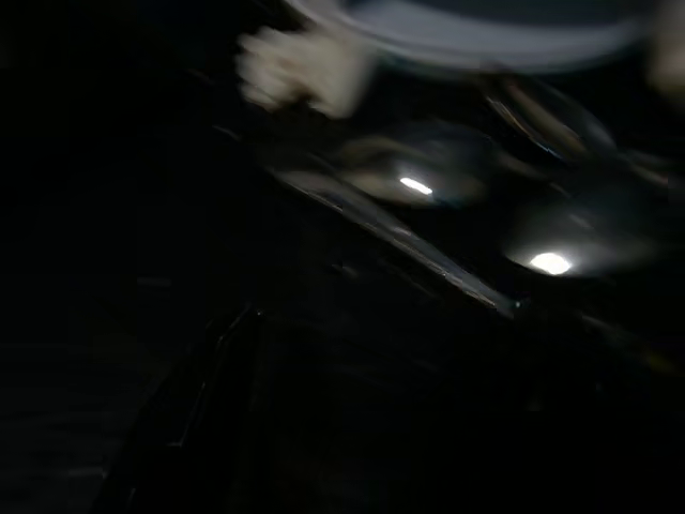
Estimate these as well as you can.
**How far off is pixel (318, 96) from whoever took this picture?
A. 44.0 centimeters B. 19.1 centimeters C. 29.0 centimeters D. 66.7 centimeters**
B

**Can you tell how far pixel (218, 362) is from the camera?
A. 71.3 centimeters B. 7.9 centimeters C. 16.4 centimeters D. 34.2 centimeters**
B

**Does pixel (397, 305) lie beyond 5 centimeters of the camera?
A. Yes B. No**
A

**Find the distance between pixel (476, 282) and the camera.
A. 47.9 centimeters B. 23.9 centimeters C. 96.2 centimeters D. 11.9 centimeters**
D

**depth of pixel (373, 235)
A. 31.0 centimeters B. 47.9 centimeters C. 12.9 centimeters D. 20.0 centimeters**
C

**Give me the depth of pixel (569, 125).
A. 13.6 centimeters B. 7.0 centimeters**
A

**Quick sanity check: pixel (207, 285) more than 6 centimeters out from the camera?
A. No B. Yes**
B

